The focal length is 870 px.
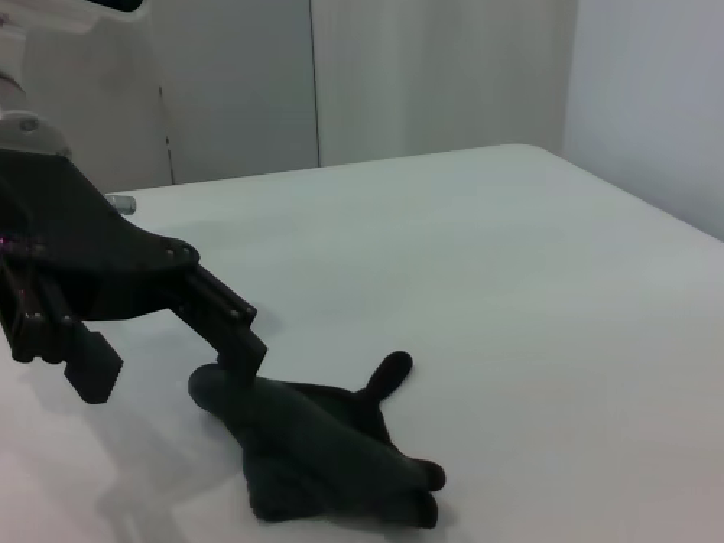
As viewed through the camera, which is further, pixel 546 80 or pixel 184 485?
pixel 546 80

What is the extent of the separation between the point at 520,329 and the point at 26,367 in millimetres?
281

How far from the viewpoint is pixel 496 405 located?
0.447 meters

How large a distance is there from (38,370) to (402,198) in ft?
1.089

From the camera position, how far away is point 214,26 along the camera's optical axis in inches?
58.51

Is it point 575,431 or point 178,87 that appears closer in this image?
point 575,431

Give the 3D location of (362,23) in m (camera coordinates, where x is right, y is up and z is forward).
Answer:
(0.000, 0.388, 1.370)

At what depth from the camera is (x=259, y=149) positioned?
5.234 feet

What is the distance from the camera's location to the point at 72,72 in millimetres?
1495

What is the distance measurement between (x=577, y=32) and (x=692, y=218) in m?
0.224

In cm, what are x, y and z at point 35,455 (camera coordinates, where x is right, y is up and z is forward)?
(-15.4, -8.7, 41.8)

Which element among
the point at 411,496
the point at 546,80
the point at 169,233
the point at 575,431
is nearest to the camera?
the point at 411,496

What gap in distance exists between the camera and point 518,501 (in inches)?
15.01

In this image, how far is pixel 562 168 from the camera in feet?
2.567

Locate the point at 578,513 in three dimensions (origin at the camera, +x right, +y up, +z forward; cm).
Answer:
(9.2, -10.3, 37.4)

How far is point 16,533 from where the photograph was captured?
14.56 inches

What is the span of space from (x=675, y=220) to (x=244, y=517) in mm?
439

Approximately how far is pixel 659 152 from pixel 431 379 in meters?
0.374

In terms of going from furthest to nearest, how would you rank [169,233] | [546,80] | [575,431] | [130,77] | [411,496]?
[130,77] → [546,80] → [169,233] → [575,431] → [411,496]

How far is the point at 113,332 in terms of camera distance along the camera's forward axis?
523mm

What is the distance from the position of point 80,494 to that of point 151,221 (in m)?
0.320

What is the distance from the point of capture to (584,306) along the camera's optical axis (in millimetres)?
544

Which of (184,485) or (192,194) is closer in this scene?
(184,485)
